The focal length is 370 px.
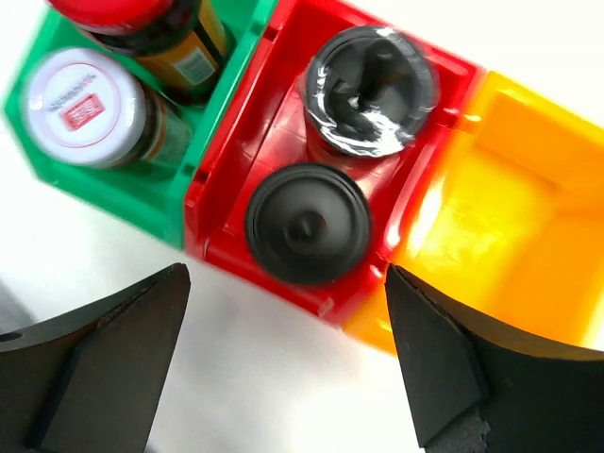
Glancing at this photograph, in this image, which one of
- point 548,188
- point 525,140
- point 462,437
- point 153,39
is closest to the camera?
point 462,437

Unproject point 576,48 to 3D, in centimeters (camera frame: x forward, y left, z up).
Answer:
(27.3, -20.5, 13.7)

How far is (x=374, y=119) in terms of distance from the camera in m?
0.170

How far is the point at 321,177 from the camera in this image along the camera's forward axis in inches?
6.78

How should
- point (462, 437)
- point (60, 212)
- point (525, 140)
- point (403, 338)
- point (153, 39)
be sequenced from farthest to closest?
point (60, 212), point (525, 140), point (153, 39), point (403, 338), point (462, 437)

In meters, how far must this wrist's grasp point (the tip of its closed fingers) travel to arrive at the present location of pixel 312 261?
0.028

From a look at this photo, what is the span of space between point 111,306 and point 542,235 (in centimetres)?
28.7

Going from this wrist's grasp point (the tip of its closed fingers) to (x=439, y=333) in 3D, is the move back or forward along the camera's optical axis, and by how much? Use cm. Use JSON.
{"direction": "back", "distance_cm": 5.7}

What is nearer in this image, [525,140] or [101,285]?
[525,140]

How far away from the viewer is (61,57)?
19.1 centimetres

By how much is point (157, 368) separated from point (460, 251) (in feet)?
0.767

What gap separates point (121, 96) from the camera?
0.191m

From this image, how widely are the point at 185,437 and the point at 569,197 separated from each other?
0.345 metres

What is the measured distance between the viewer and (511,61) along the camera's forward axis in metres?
0.276

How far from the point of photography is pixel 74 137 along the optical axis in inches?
7.58

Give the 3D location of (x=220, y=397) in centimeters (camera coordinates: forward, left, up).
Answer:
(29.4, 6.6, -13.2)

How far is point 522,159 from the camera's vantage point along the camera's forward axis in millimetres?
261

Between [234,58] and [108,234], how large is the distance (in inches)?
6.93

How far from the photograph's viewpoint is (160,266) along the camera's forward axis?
11.50 inches

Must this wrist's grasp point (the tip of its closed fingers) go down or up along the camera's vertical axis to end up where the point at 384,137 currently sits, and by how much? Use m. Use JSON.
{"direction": "up", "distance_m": 0.060}

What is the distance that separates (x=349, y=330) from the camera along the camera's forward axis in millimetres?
246

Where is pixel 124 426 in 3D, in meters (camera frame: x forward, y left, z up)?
(0.096, 0.047, -0.051)

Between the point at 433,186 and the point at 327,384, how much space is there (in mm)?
178

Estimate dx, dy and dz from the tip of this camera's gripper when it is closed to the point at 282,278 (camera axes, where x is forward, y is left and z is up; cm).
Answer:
(2.7, 0.3, -0.6)

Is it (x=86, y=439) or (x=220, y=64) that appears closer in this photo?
(x=86, y=439)

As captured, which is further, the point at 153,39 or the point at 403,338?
the point at 153,39

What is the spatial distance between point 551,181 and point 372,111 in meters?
0.183
